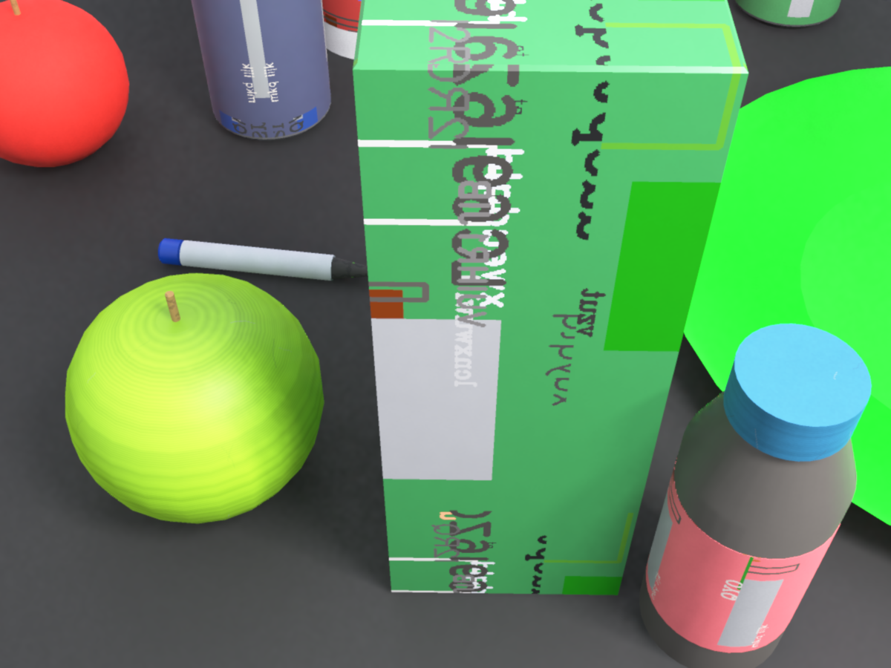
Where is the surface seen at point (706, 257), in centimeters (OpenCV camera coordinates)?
(9.8, -2.8, 40.2)

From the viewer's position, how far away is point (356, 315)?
0.403 meters

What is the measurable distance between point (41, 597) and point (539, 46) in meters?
0.234

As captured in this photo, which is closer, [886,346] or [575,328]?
[575,328]

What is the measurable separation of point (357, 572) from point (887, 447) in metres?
0.177

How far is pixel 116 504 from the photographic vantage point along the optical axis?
348mm

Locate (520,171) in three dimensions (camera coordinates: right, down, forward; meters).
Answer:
(0.014, -0.031, 0.203)

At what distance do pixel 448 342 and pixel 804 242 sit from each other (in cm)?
23.5

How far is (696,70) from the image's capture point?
0.186 m

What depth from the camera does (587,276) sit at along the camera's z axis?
0.735 feet

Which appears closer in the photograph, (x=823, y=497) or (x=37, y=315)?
(x=823, y=497)

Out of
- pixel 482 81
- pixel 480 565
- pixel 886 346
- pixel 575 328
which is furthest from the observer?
pixel 886 346

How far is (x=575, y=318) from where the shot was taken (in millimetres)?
234

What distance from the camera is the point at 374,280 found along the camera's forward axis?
0.226 m

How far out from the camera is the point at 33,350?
15.42 inches

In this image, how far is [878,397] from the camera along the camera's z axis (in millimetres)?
373

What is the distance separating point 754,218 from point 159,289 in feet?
0.771
